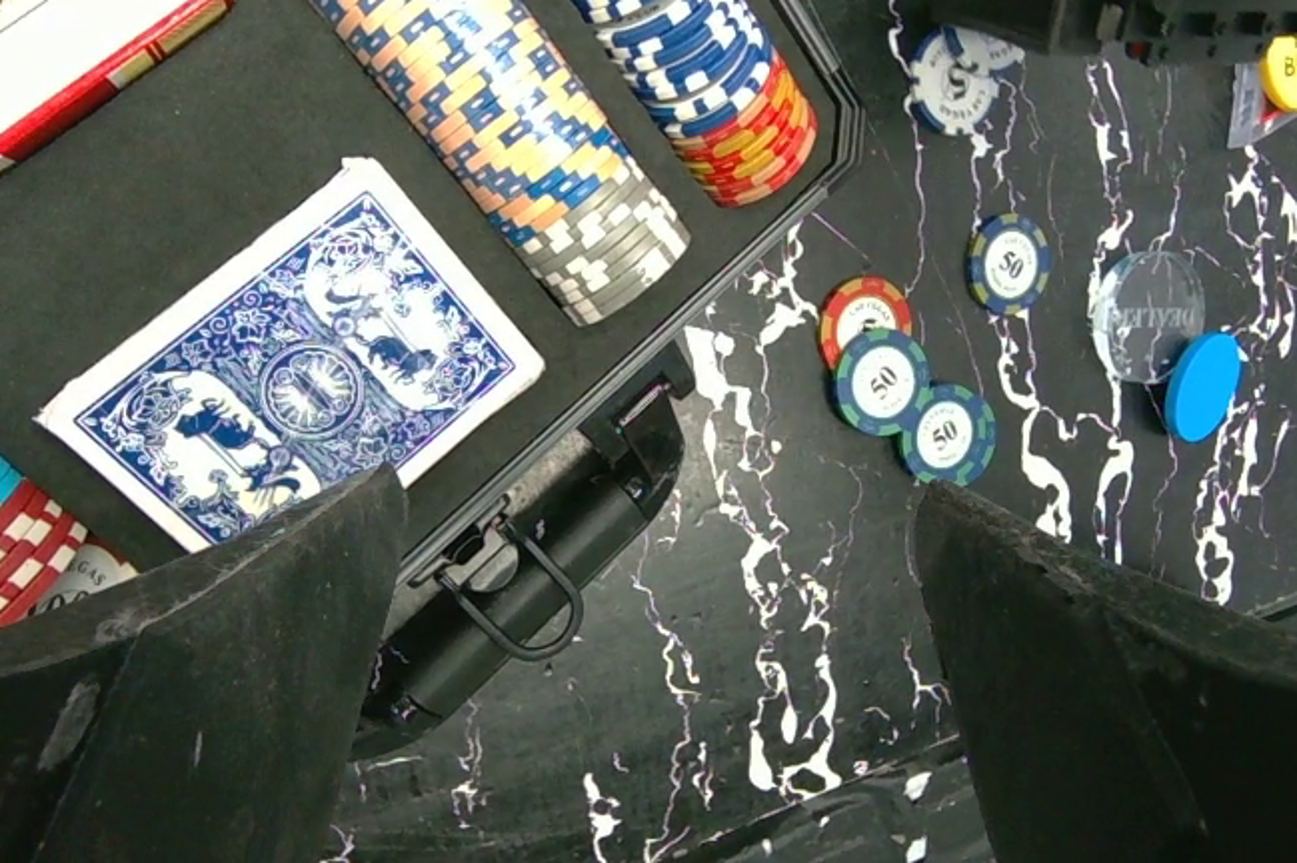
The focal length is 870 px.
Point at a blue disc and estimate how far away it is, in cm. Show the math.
Position in the image: (1208, 364)
Endpoints: (1184, 440), (1220, 332)
Size in pixels = sqrt((1220 - 1184)**2 + (440 - 332)**2) = 114 px
Actual size ~ 5.0 cm
Distance from the camera = focal length * actual size / size in pixels = 870 * 5.0 / 114 = 38.2 cm
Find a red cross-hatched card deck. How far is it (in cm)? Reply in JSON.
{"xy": [12, 4], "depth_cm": 16.7}
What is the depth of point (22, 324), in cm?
18.0
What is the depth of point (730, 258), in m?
0.242
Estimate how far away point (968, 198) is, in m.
0.334
